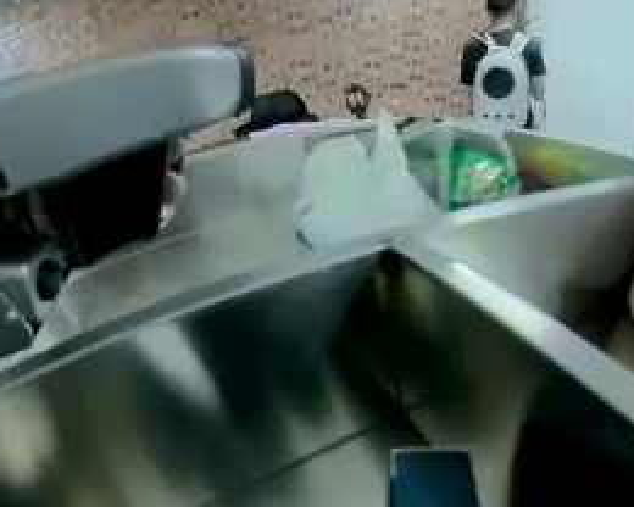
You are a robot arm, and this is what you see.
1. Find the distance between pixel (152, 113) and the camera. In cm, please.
11.4 cm.
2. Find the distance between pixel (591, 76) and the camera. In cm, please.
233.7 cm.
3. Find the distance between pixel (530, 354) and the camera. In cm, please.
6.7 cm.
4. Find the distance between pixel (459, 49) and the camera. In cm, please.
323.3 cm.
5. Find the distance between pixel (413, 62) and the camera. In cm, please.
325.1 cm.
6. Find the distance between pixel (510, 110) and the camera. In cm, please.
197.1 cm.
